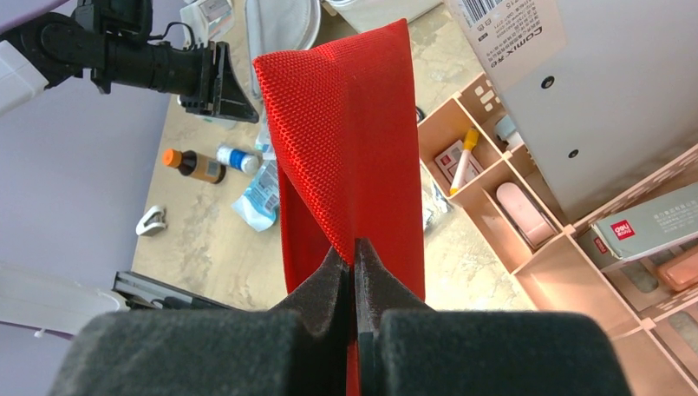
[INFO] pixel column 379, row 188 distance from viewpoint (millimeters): 139
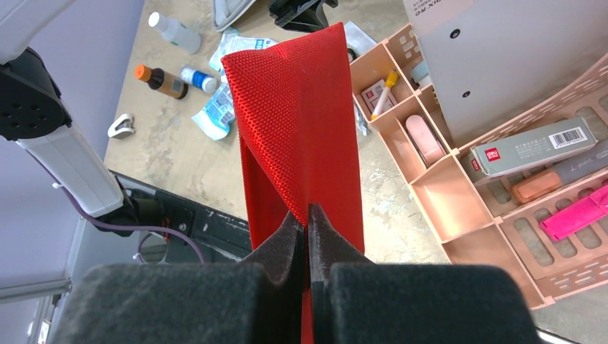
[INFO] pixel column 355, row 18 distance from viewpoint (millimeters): 498
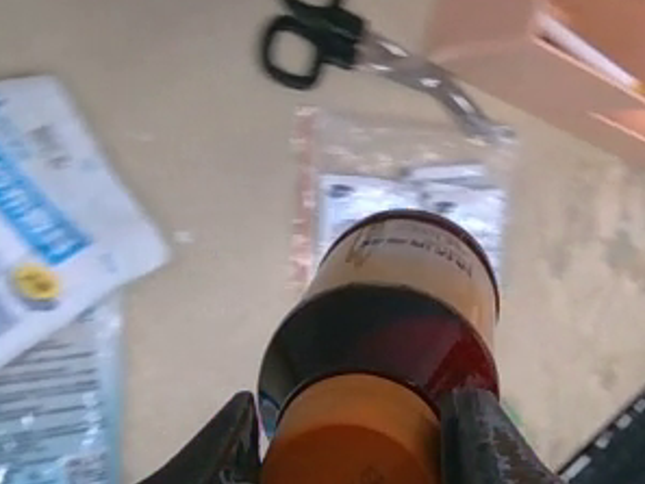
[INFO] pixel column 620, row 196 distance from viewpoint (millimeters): 533
